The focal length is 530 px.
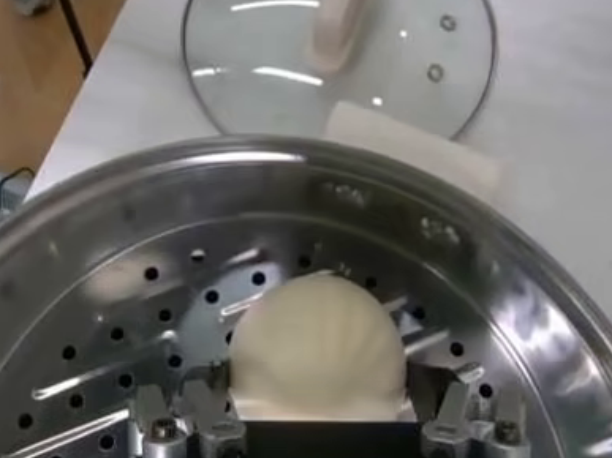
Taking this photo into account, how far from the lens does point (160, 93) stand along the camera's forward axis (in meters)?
0.463

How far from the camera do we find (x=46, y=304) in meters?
0.240

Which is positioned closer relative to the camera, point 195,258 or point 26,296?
point 26,296

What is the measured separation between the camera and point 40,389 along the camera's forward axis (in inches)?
9.47

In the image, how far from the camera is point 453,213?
0.213 metres

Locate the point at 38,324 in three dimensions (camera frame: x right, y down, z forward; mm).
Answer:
(-126, 45, 242)

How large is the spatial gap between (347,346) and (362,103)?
0.284m

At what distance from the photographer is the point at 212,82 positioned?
46.5 cm

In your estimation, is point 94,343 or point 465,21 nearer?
point 94,343

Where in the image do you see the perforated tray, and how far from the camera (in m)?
(84,384), 0.242 m

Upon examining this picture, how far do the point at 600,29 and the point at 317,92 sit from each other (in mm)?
276

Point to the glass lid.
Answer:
[336,37]

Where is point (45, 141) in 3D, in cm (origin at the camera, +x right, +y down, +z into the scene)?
(-66.7, -22.3, 132.8)

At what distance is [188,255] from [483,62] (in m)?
0.344

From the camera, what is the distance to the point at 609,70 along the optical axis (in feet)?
1.603

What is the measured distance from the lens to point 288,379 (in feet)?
0.733

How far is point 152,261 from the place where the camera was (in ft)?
0.854

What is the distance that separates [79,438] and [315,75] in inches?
13.72

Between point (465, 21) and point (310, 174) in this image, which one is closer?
point (310, 174)
